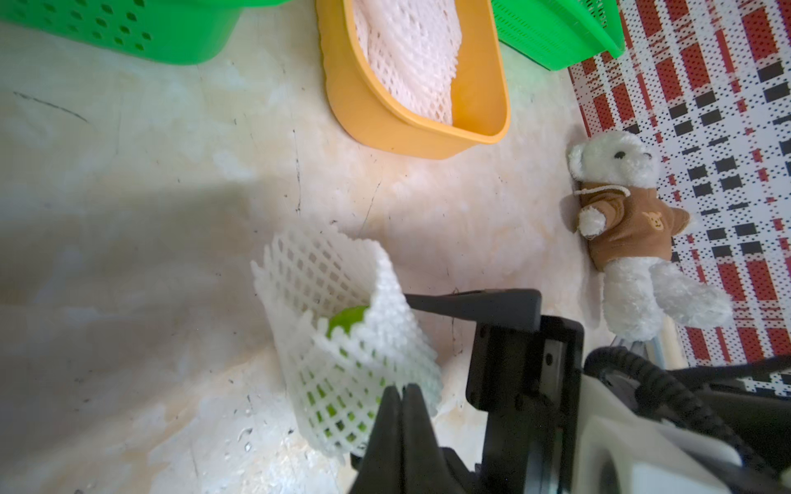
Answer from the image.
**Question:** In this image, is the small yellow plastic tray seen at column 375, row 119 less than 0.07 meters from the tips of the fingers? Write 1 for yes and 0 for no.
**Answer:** 0

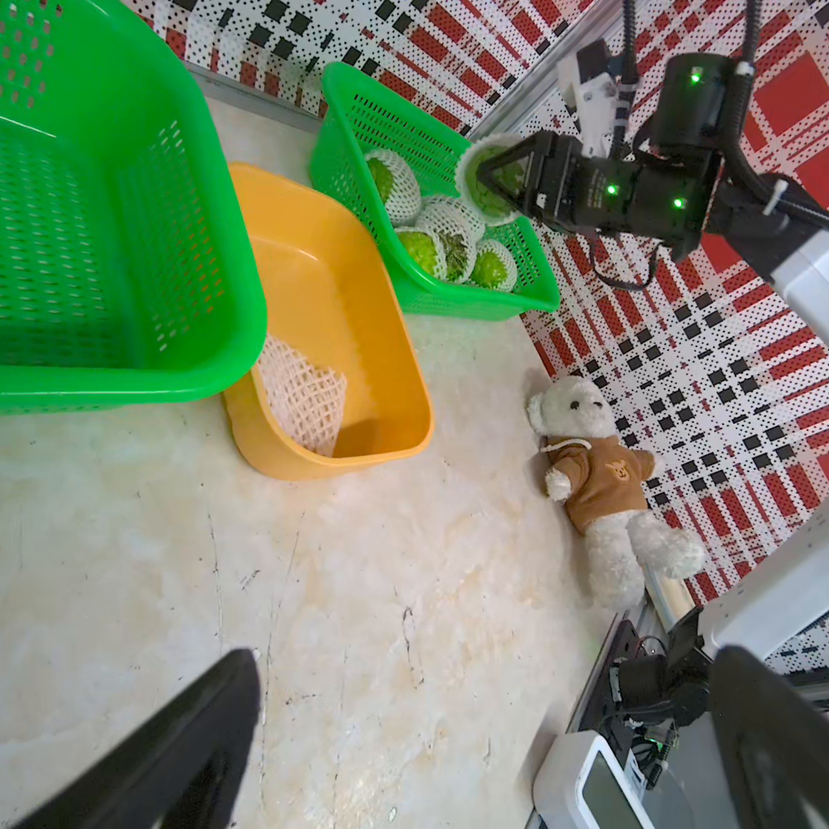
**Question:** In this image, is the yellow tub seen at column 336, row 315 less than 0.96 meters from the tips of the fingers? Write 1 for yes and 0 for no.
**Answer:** 1

